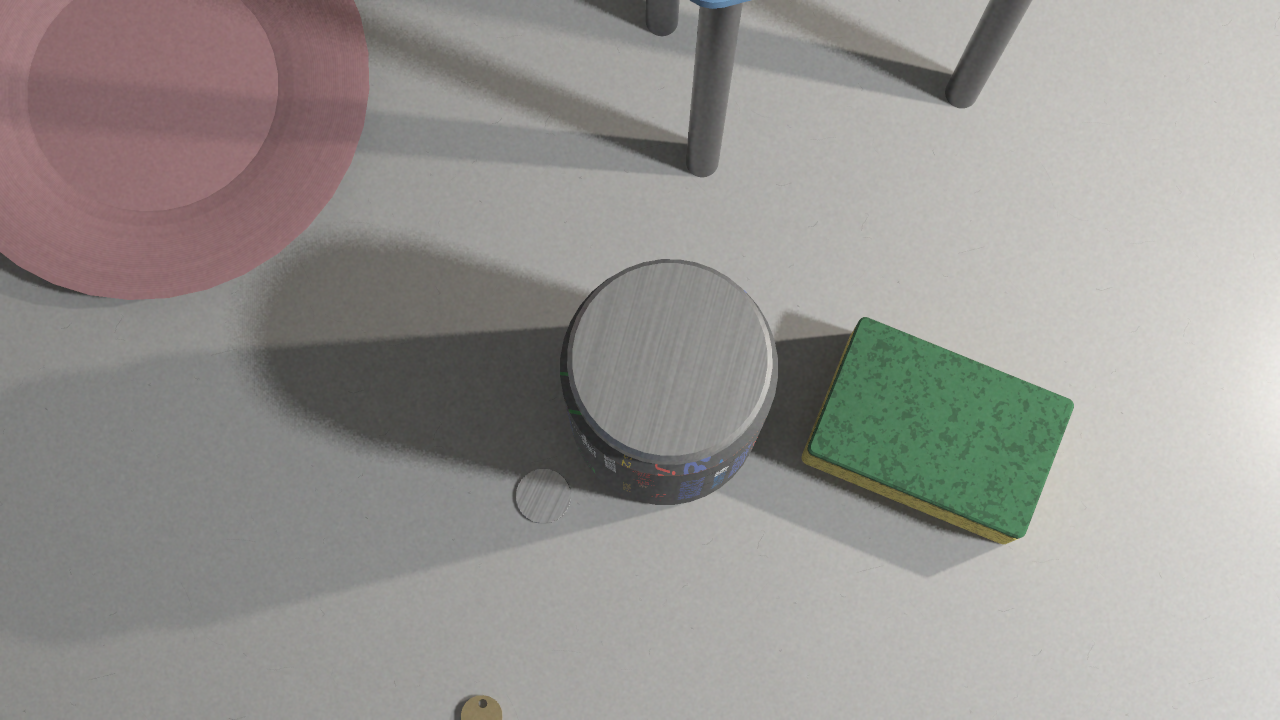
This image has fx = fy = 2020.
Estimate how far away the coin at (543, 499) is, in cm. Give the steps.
True size ≈ 2.4 cm
Opposite edges: (543, 469), (543, 523)
Size in pixels = 523 − 469 = 54 px
Depth = focal length × true size ÷ size in pixels = 2020 × 2.4 ÷ 54 = 89.8 cm
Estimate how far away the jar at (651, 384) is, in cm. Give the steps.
True size ≈ 8.4 cm
Opposite edges: (565, 400), (777, 361)
Size in pixels = √((777 − 565)² + (400 − 361)²) = 216 px
Depth = focal length × true size ÷ size in pixels = 2020 × 8.4 ÷ 216 = 78.6 cm
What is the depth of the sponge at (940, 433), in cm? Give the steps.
True size ≈ 10.1 cm
Opposite edges: (829, 388), (1047, 476)
Size in pixels = √((1047 − 829)² + (476 − 388)²) = 235 px
Depth = focal length × true size ÷ size in pixels = 2020 × 10.1 ÷ 235 = 86.8 cm
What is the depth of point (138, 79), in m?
0.936
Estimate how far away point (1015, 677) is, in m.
0.895
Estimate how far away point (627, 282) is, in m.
0.776
